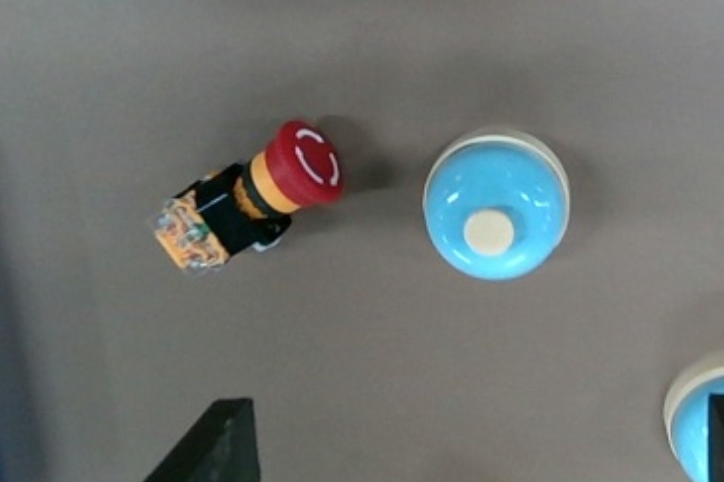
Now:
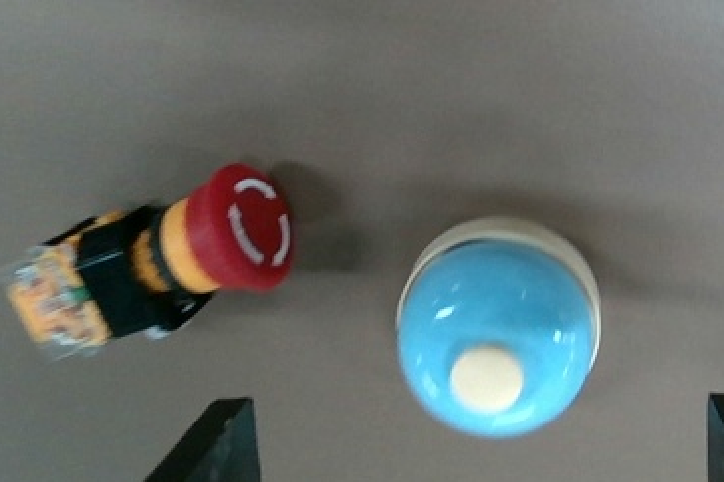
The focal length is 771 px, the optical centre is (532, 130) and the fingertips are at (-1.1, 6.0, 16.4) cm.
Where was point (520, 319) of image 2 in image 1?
[508, 191]
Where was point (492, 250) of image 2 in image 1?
[483, 148]
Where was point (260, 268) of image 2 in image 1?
[324, 187]
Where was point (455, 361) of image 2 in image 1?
[465, 224]
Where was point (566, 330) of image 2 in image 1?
[543, 196]
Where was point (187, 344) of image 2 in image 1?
[281, 255]
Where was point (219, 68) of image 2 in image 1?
[269, 58]
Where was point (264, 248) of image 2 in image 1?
[323, 175]
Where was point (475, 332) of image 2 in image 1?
[476, 202]
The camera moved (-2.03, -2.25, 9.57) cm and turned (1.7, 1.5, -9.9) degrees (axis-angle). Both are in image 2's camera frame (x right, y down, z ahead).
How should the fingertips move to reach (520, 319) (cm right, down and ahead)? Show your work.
Same point in image 1: (508, 191)
Lens distortion: small
Corrected for the turn = (508, 191) rotated by (-1.7, -1.5, 9.9) degrees = (476, 207)
Disparity in y = 207 − 319 = -112 px
Pixels from centre = 207 − 130 = 77 px
Depth = (focal length × move down − pixels from centre × move ahead) / disparity = (771 × (-2.25) − 77 × 9.57) / (-112) = (-1734.75 − 736.89) / (-112) = -2471.64 / (-112) = 22.1 cm
Right of the camera = (x − centre x) × depth / focal length = (520 − 532) × 22.1 / 771 = -0.3 cm
Down from the camera = (y − centre y) × depth / focal length = (319 − 130) × 22.1 / 771 = 5.4 cm
From the fingertips = (right, down, depth) − fingertips = (-0.3, 5.4, 22.1) − (-1.1, 6.0, 16.4) = (0.8, -0.6, 5.7) cm
Is that point where the fingertips would close? no
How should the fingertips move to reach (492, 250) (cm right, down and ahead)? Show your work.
Same point in image 1: (483, 148)
Lens distortion: small
Corrected for the turn = (483, 148) rotated by (-1.7, -1.5, 9.9) degrees = (458, 160)
Disparity in y = 160 − 250 = -90 px
Pixels from centre = 160 − 130 = 30 px
Depth = (focal length × move down − pixels from centre × move ahead) / disparity = (771 × (-2.25) − 30 × 9.57) / (-90) = (-1734.75 − 287.1) / (-90) = -2021.85 / (-90) = 22.5 cm
Right of the camera = (x − centre x) × depth / focal length = (492 − 532) × 22.5 / 771 = -1.2 cm
Down from the camera = (y − centre y) × depth / focal length = (250 − 130) × 22.5 / 771 = 3.5 cm
From the fingertips = (right, down, depth) − fingertips = (-1.2, 3.5, 22.5) − (-1.1, 6.0, 16.4) = (-0.1, -2.5, 6.1) cm
Is that point where the fingertips would close? no
